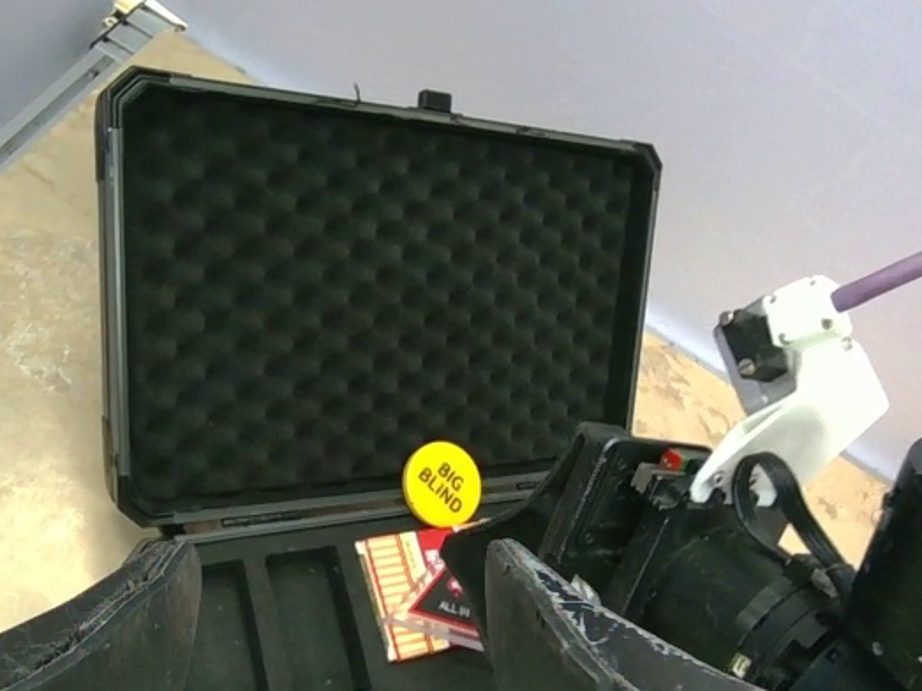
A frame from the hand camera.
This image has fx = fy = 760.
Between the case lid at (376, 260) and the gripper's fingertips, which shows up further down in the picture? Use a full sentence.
In the picture, the gripper's fingertips appear further down.
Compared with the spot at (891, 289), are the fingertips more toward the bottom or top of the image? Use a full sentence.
The fingertips are nearer the bottom of the image than the spot at (891, 289).
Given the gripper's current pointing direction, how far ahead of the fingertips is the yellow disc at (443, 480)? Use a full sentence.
Along the tool axis, the yellow disc at (443, 480) sits beyond the tool tip by 19.5 cm.
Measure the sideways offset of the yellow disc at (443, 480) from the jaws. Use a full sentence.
Measured sideways from the fingers, the position of the yellow disc at (443, 480) is 4.5 cm right.
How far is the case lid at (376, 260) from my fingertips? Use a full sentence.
From the end effector fingertips to the case lid at (376, 260) it is 29.7 cm.
